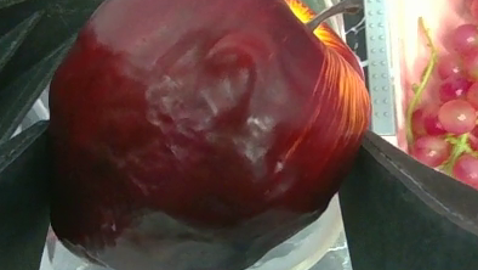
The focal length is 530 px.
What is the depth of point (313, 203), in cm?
11.3
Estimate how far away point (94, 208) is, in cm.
11.9
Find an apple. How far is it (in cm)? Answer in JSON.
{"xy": [212, 105], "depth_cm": 10.4}
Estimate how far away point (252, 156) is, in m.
0.104
